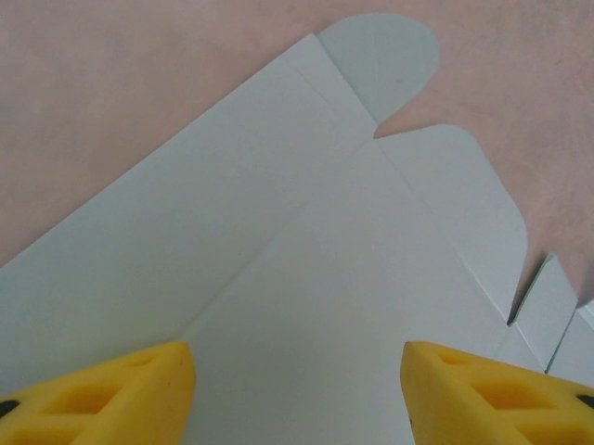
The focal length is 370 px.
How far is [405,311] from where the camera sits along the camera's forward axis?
130 millimetres

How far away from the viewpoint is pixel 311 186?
116mm

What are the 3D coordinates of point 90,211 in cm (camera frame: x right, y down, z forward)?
(-4.9, -0.3, 8.7)

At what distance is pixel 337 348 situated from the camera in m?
0.116

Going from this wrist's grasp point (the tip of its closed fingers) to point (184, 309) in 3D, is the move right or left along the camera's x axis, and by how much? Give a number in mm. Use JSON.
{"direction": "left", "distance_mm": 29}

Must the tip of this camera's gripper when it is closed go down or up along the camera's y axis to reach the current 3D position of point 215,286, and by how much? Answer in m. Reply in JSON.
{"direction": "up", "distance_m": 0.018}

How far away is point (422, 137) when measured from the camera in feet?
0.461

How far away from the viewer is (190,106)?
101 mm

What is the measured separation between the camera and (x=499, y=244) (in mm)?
158

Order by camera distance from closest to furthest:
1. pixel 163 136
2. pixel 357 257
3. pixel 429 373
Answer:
pixel 429 373 < pixel 163 136 < pixel 357 257

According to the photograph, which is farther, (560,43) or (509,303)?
(560,43)

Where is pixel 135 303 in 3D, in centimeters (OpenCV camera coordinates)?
(-3.9, 2.0, 9.0)

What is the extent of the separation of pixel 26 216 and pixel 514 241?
0.595 feet

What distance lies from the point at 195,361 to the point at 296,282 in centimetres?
3.6

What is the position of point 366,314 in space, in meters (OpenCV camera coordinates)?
(0.025, 0.031, 0.122)

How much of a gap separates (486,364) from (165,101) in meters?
0.100

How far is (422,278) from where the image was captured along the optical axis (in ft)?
0.444

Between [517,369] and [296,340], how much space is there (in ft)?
0.189

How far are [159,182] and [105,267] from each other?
0.082 ft

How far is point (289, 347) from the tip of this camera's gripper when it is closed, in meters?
0.015

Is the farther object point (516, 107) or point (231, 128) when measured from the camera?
point (516, 107)

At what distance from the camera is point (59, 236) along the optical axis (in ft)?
0.276

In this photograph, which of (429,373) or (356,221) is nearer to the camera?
(429,373)

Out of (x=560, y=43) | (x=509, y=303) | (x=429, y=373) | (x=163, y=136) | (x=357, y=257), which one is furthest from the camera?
(x=560, y=43)

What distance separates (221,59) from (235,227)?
0.049 m

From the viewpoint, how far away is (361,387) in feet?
0.393

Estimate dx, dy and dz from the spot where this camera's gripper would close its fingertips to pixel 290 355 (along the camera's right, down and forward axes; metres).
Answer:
(-0.001, 0.004, 0.015)
